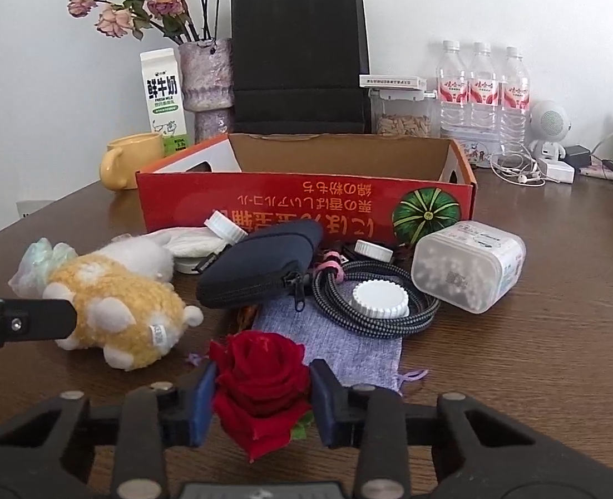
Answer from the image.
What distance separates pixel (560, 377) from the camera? About 214 millimetres.
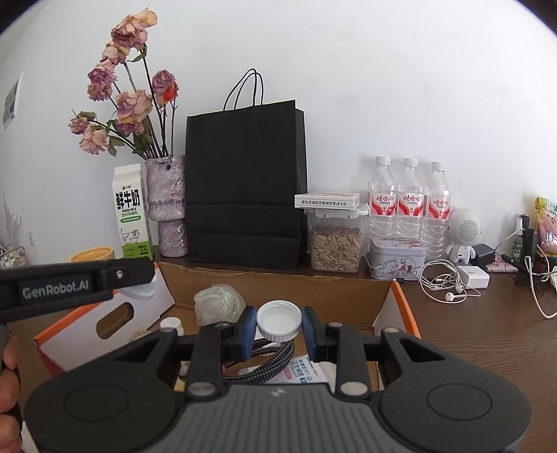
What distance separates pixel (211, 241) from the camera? About 553 millimetres.
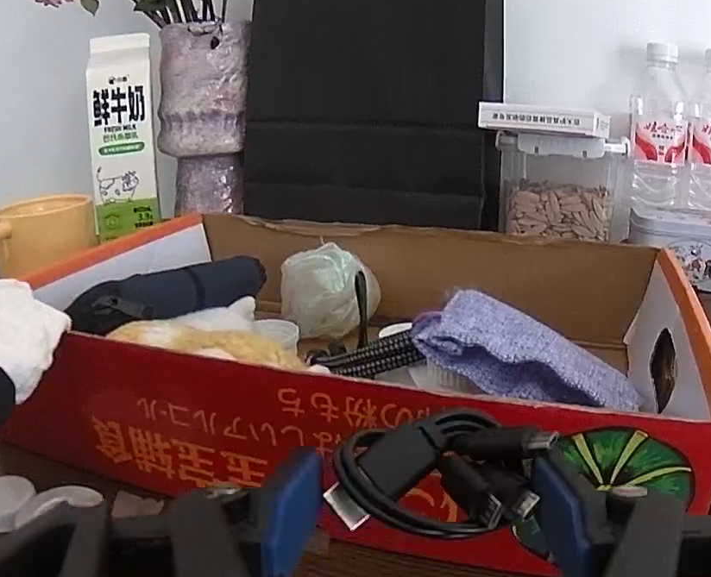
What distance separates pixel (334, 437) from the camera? About 209 millimetres.
